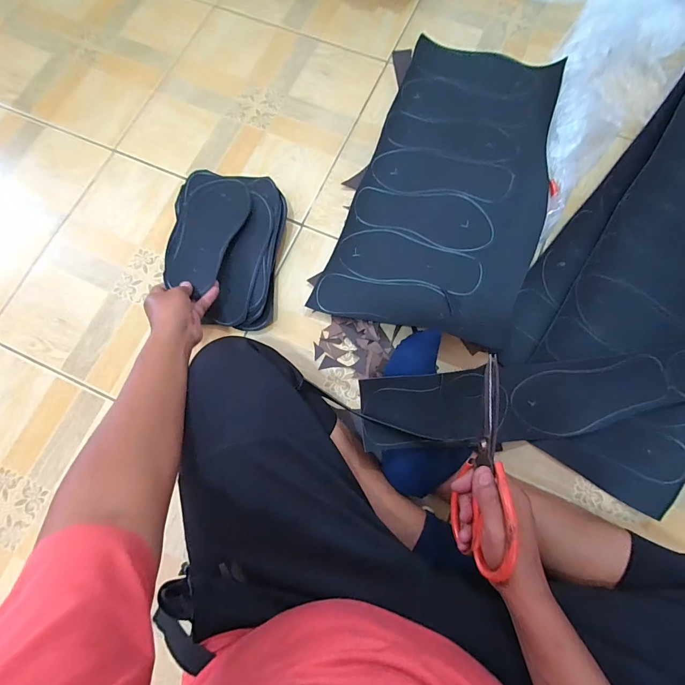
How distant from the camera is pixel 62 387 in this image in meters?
0.559

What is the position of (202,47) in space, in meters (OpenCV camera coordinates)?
(-0.286, -0.602, 0.716)

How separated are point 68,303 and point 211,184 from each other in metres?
0.314

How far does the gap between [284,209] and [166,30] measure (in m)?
0.512

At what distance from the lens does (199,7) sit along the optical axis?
74.4 centimetres

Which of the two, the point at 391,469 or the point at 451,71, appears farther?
the point at 451,71

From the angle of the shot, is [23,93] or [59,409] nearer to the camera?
[59,409]

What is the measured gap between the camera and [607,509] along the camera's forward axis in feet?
1.627

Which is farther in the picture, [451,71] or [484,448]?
[451,71]

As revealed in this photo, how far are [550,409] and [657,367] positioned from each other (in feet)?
0.582

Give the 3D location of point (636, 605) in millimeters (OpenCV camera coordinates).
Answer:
(308, 275, 367)

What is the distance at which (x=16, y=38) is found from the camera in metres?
0.730

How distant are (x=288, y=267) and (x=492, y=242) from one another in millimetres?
344

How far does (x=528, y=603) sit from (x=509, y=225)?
0.509 metres

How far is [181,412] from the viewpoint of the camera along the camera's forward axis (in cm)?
39.4

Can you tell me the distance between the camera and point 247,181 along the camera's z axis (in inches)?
24.61

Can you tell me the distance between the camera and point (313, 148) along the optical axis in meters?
0.657

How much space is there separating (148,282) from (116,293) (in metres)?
0.054

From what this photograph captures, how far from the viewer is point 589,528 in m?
0.404

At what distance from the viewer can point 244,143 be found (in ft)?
2.171

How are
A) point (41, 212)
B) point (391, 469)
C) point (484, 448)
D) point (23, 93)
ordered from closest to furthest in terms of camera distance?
point (484, 448)
point (391, 469)
point (41, 212)
point (23, 93)

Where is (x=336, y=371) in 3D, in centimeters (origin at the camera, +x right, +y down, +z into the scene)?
(-0.9, 4.6, 55.6)

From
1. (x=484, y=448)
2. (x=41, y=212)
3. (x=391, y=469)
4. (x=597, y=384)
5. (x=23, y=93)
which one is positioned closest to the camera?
(x=484, y=448)
